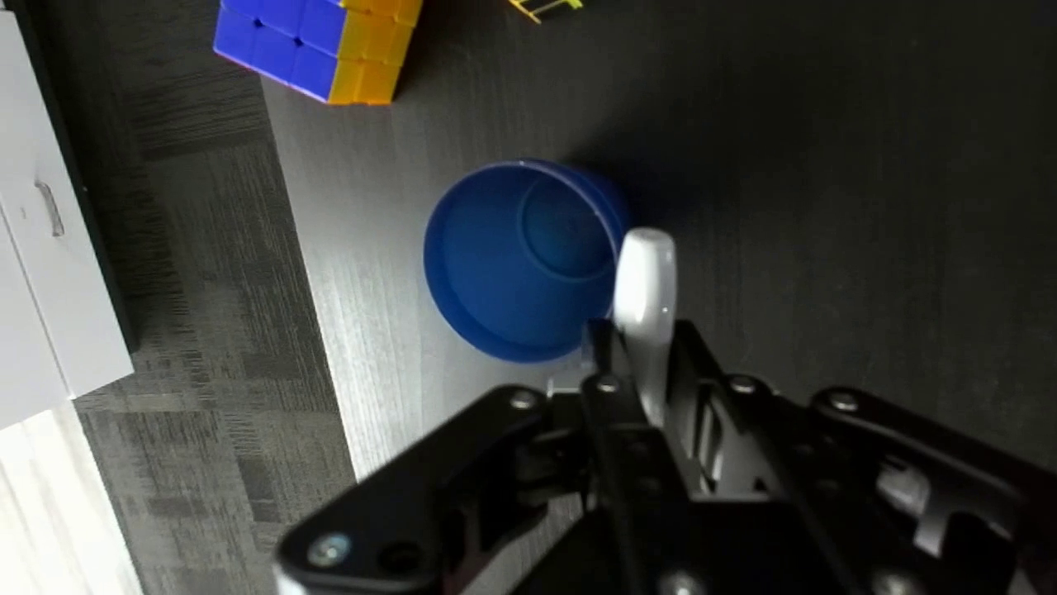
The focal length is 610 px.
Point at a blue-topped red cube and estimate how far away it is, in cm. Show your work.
Position in the image: (324, 46)
Endpoints: (216, 52), (405, 52)
Apparent size = 405 - 216 = 189 px
Physical size ≈ 8.4 cm
Distance from the camera = focal length × physical size / apparent size = 610 × 8.4 / 189 = 27.1 cm
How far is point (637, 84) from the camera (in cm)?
27.1
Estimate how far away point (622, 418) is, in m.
0.116
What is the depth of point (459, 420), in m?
0.115
